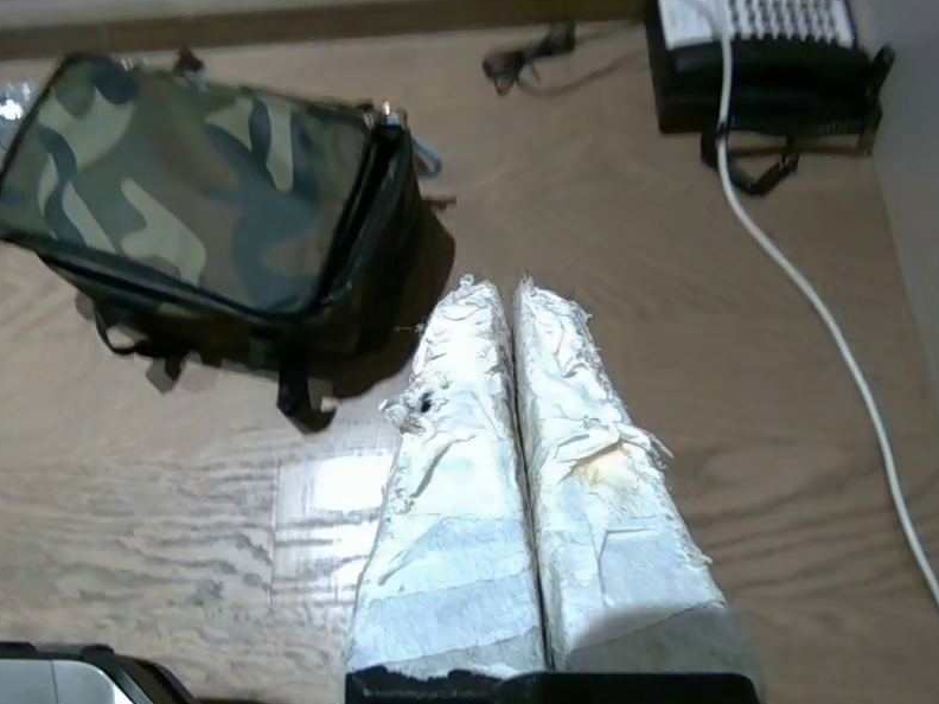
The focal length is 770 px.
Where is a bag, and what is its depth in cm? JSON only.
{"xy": [214, 199], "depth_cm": 61.9}
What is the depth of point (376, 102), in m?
0.86
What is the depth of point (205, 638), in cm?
65.8
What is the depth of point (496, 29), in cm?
87.1
